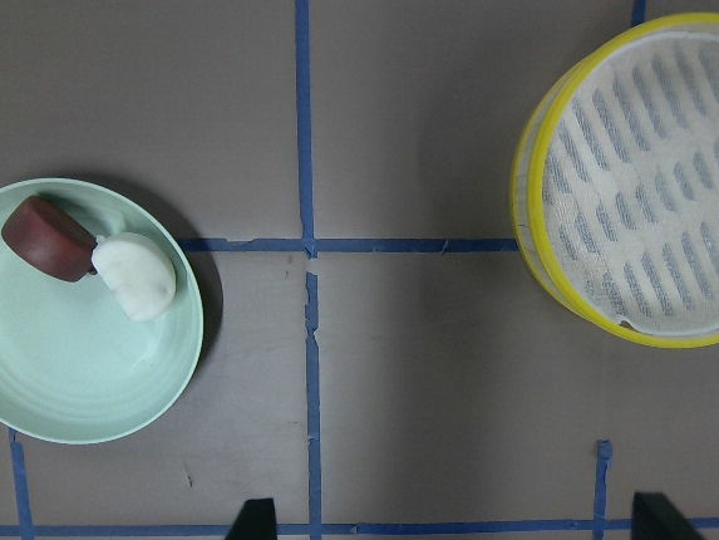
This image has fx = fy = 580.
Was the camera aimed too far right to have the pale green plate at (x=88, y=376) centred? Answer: yes
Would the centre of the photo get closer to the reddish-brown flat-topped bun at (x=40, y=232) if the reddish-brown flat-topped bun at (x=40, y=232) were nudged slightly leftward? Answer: no
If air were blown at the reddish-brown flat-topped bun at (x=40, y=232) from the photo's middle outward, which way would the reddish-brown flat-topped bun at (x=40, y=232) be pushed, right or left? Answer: left
